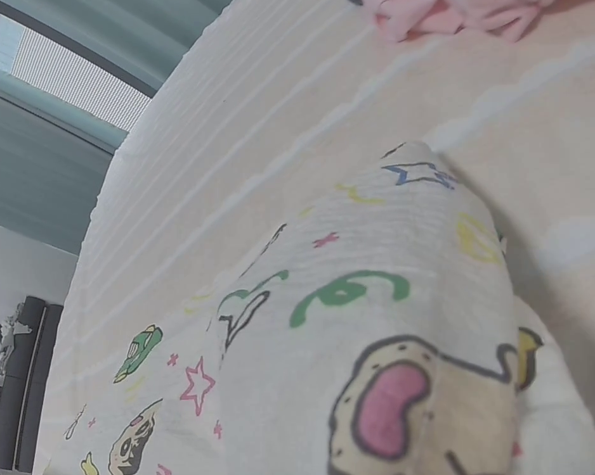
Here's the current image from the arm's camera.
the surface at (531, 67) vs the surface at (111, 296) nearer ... surface at (531, 67)
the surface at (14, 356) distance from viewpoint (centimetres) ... 162.0
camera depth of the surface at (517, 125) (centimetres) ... 12.9
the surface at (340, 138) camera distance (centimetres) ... 21.0
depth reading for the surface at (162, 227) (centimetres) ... 39.2
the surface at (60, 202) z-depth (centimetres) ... 190.0
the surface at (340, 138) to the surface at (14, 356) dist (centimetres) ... 248.7
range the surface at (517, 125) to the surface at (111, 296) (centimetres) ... 52.2
